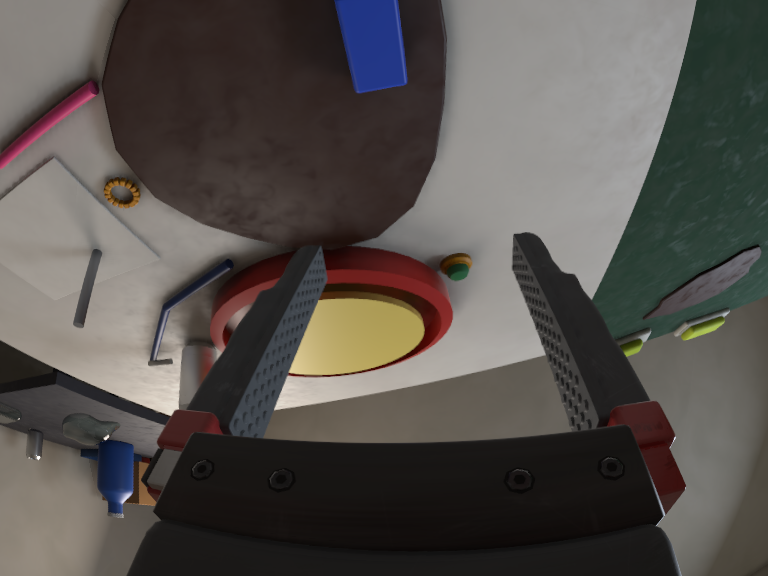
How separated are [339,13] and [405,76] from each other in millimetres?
78

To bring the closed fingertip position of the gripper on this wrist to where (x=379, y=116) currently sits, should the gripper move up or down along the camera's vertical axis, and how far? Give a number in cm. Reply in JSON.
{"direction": "up", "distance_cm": 15.2}

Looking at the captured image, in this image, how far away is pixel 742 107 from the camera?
364 mm

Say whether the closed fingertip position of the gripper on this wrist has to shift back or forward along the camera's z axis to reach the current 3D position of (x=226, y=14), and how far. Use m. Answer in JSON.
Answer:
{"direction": "forward", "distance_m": 0.077}

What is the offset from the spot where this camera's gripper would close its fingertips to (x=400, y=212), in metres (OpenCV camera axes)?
(0.006, -0.080, 0.319)

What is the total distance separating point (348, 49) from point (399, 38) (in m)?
0.040

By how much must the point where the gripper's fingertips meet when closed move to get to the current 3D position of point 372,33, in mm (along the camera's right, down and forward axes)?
(-23, -177, 89)

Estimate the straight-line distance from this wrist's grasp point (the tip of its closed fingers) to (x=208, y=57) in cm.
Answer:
26.5

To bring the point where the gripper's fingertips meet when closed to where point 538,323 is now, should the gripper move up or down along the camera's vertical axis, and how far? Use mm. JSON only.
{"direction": "down", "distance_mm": 25}

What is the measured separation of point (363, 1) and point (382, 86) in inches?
3.08

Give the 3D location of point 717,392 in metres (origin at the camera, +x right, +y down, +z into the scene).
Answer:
(2.210, 0.693, 1.922)

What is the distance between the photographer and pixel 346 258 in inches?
21.26

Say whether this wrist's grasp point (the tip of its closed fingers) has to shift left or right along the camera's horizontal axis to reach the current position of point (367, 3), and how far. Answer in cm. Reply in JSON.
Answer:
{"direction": "left", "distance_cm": 2.6}

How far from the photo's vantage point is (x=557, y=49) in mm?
316

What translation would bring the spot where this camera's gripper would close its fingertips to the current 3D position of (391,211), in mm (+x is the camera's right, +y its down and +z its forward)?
(-5, -81, 315)

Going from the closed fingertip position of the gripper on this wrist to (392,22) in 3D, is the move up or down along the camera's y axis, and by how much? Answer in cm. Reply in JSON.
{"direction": "up", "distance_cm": 18.3}

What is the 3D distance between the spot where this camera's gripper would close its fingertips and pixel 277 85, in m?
0.245

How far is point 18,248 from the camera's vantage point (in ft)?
1.356

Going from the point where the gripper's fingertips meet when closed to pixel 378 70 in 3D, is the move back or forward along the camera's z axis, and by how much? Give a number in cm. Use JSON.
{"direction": "forward", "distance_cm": 11.8}

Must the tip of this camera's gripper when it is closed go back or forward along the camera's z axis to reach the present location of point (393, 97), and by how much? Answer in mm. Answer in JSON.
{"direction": "forward", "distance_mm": 175}
